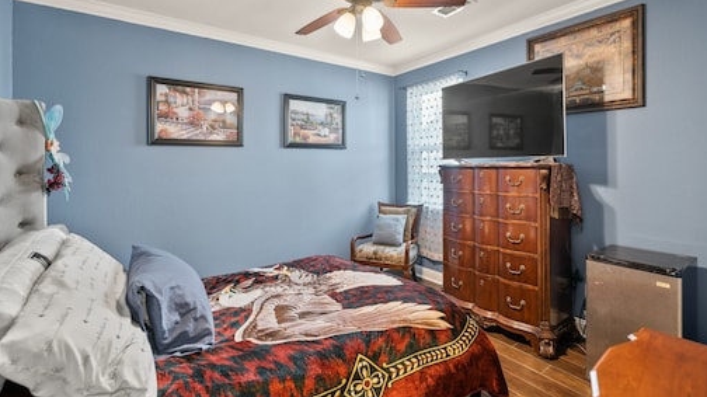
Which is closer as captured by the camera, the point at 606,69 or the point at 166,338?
the point at 166,338

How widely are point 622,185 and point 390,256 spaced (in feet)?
7.16

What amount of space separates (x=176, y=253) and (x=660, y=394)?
351 cm

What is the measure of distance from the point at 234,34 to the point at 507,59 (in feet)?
8.81

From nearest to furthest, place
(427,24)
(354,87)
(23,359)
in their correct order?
(23,359)
(427,24)
(354,87)

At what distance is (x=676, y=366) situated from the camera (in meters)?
1.00

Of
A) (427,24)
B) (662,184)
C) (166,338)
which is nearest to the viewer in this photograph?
(166,338)

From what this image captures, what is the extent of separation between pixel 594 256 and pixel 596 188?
2.33 feet

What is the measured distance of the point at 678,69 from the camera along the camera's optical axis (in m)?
2.17

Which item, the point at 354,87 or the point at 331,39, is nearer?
the point at 331,39

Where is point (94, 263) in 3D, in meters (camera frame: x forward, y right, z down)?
(1.67, -1.10, 0.27)

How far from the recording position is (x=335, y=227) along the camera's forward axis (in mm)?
4332

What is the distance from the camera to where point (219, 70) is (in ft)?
11.6

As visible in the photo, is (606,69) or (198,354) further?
(606,69)

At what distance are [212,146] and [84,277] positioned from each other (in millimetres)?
2245

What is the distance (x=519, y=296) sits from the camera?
2676 mm

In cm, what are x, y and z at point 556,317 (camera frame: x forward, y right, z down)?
(262, 156, 91)

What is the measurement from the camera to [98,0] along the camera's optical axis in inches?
116

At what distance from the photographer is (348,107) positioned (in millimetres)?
4368

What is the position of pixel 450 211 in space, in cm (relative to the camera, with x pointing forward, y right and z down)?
(330, 94, 11)

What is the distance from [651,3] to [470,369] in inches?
109

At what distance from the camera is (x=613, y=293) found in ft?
7.03

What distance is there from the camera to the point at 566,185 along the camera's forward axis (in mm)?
2593
